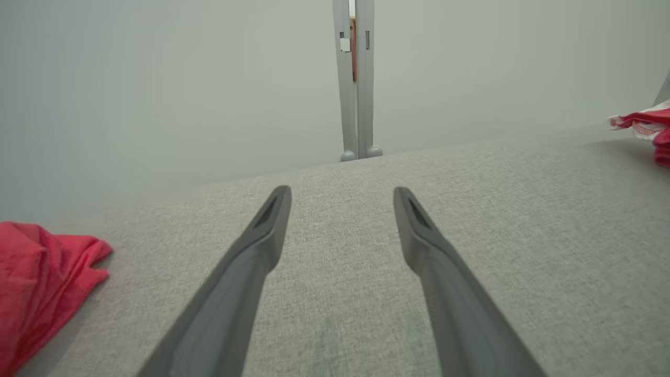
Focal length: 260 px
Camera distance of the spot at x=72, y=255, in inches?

7.0 inches

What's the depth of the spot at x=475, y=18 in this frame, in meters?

0.535 meters

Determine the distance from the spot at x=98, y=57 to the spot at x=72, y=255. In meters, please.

0.459 meters

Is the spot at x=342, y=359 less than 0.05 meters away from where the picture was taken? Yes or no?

No

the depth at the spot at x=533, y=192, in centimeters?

22.8 centimeters

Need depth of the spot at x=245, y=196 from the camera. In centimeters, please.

27.5 centimeters

